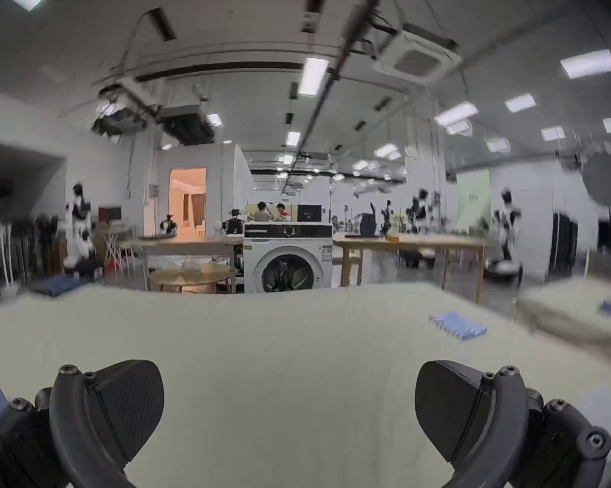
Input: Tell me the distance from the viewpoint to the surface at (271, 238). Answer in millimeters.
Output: It's about 1404 millimeters away.
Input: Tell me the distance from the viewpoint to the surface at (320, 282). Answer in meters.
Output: About 1.519 meters from the camera.
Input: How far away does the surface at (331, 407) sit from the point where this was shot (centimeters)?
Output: Roughly 29.1 centimeters from the viewpoint.
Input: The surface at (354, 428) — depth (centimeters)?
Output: That's 24.2 centimeters.
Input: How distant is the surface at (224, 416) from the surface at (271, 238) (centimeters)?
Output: Just about 115.6 centimeters.
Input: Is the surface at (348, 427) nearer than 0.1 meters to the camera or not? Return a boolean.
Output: false
